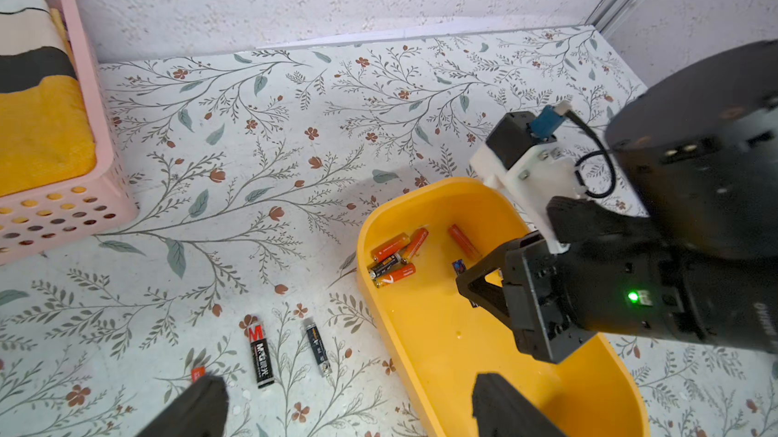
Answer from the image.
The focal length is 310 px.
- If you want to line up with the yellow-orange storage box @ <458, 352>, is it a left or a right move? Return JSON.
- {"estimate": "right"}
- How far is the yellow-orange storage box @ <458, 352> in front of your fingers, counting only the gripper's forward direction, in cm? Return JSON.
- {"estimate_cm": 14.0}
